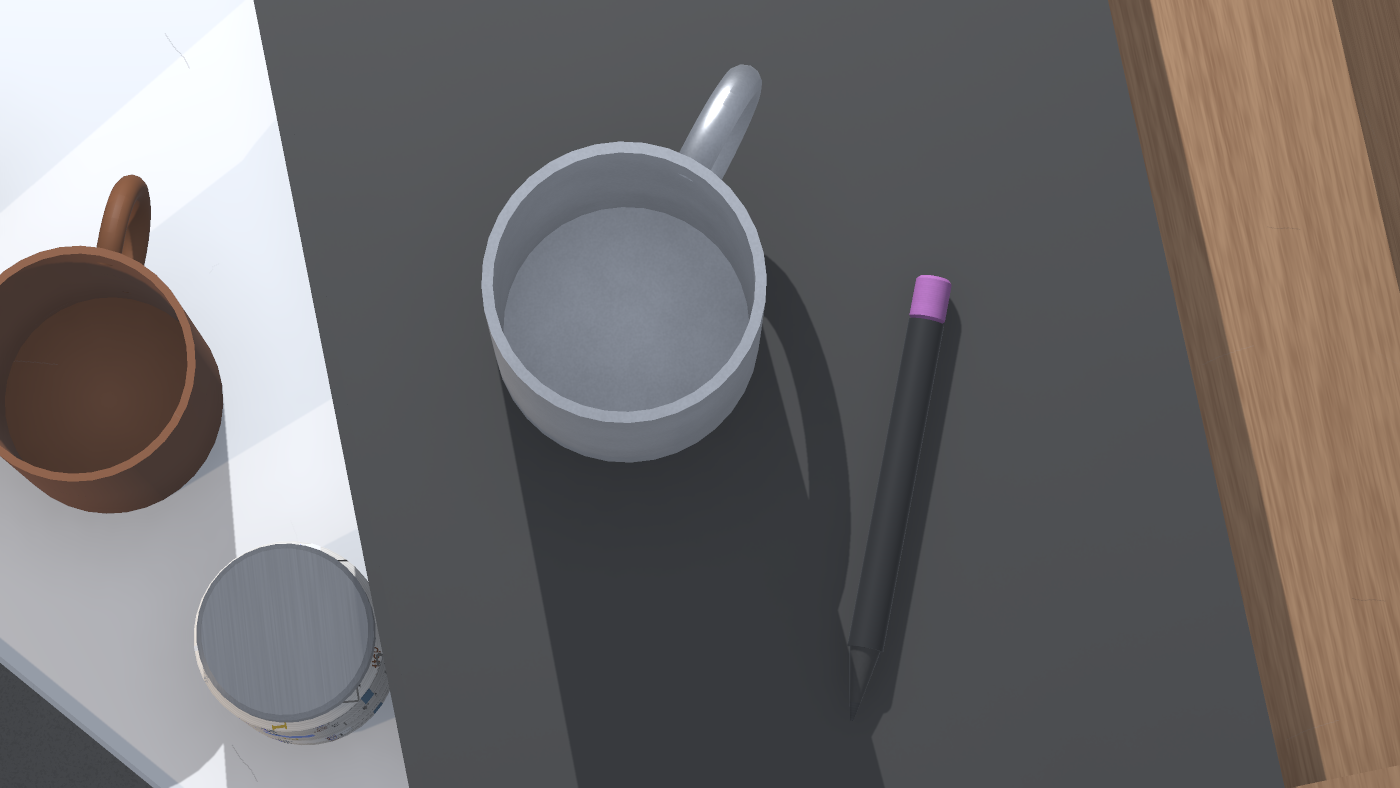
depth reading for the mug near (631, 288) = 127 cm
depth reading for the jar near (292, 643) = 164 cm
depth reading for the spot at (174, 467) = 171 cm
